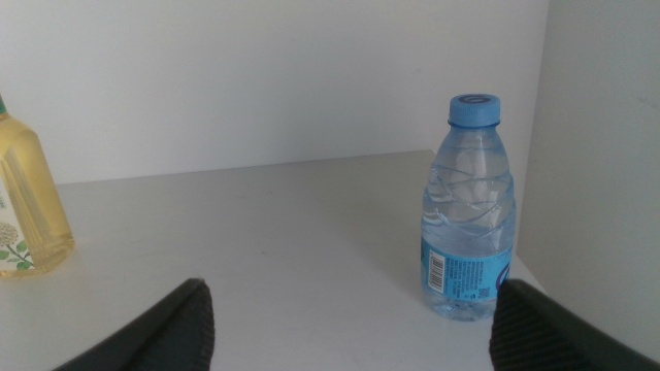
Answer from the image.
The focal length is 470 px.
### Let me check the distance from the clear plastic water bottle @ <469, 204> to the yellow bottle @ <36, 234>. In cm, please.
Best guess: 38.5 centimeters.

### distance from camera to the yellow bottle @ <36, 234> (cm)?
Somewhere near 43.2 centimeters.

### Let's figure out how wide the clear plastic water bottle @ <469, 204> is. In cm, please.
Around 6.2 centimeters, I'd say.

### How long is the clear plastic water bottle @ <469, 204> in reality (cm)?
around 16.3 centimeters

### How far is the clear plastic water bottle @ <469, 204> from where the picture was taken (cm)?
Depth: 31.4 centimeters.

